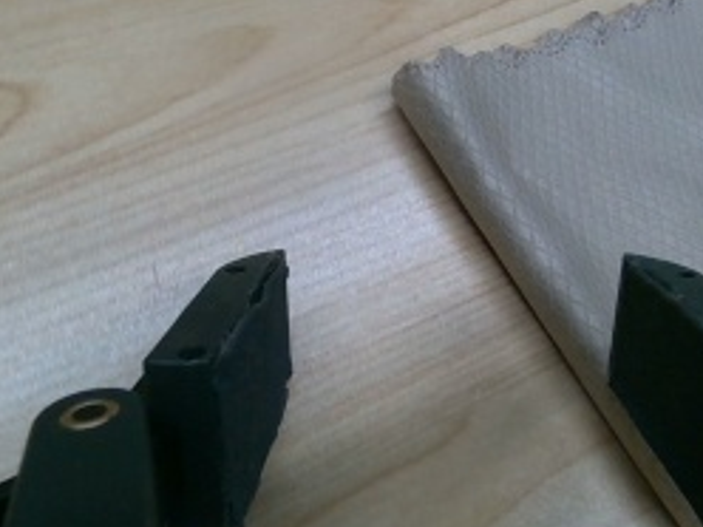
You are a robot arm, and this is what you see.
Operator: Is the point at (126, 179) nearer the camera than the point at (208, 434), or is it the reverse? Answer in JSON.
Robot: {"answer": "point at (208, 434)"}
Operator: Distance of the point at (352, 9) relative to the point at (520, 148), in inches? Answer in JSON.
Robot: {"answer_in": 2}
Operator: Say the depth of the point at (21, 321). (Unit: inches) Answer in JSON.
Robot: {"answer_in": 4}
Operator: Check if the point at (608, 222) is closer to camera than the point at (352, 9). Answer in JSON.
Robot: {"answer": true}
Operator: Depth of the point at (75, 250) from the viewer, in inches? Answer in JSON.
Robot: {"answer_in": 4}
